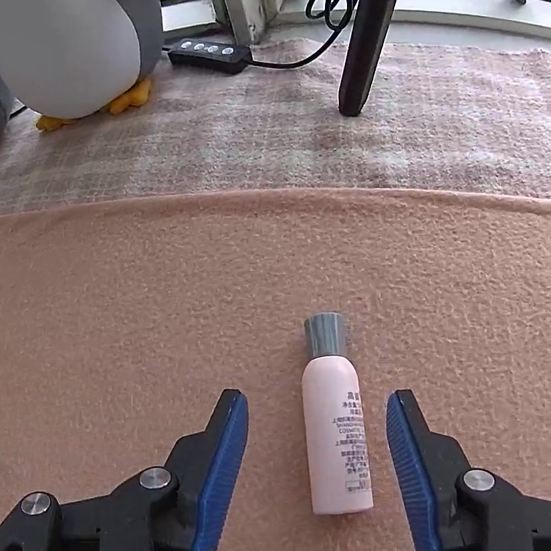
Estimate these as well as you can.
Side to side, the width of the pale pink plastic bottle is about 2.0 cm.
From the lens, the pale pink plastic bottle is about 12.2 cm away.
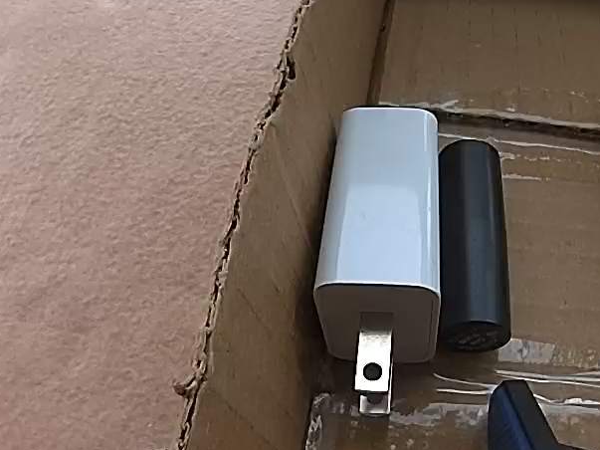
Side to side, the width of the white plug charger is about 2.2 cm.
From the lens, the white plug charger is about 10.9 cm away.
